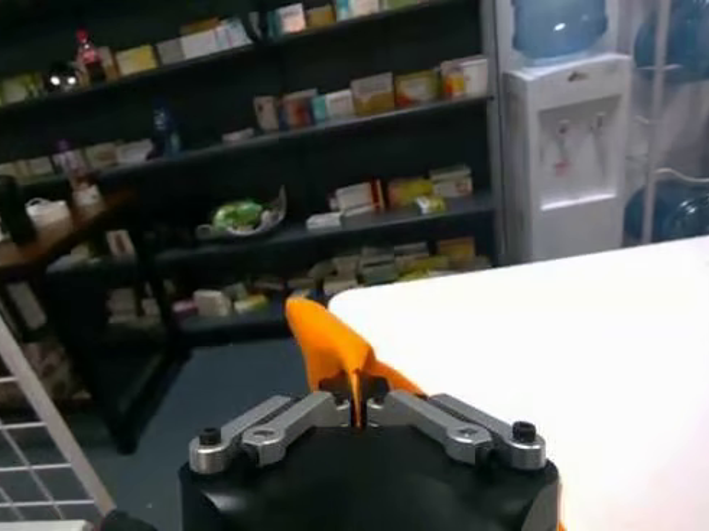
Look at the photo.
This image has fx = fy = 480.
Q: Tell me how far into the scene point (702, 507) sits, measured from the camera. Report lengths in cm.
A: 32.8 centimetres
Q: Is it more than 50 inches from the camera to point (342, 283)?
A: Yes
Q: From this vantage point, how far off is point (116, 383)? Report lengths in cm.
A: 191.7 centimetres
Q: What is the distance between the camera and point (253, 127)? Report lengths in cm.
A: 192.1 centimetres
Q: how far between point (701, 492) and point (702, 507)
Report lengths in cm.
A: 1.1 centimetres
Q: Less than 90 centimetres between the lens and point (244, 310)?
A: No
